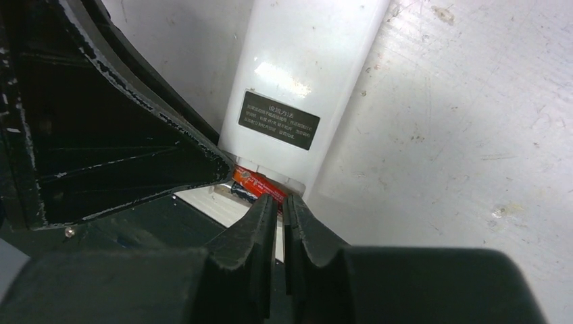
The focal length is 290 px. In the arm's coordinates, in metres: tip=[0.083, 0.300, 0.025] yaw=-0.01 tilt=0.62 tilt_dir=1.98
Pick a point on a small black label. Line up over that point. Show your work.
Small black label: at (269, 117)
Where the gripper would land: (278, 196)
Error right in the image ≈ -0.004 m
Error up in the image ≈ 0.041 m
Image right, in the arm's axes = (cos(yaw), sin(yaw)) = (cos(-0.01), sin(-0.01)) = (1.000, -0.010)
Image up, in the arm's axes = (-sin(yaw), cos(yaw)) = (0.010, 1.000)
Move = error right * image right + error up * image up = -0.004 * (1.000, -0.010) + 0.041 * (0.010, 1.000) = (-0.004, 0.041) m
Goal = tip + move = (0.083, 0.300) + (-0.004, 0.041) = (0.079, 0.341) m
Distance to move = sqrt((-0.004)^2 + 0.041^2) = 0.041 m
Lined up already (within 0.02 m)? 0.041 >= 0.02, so no
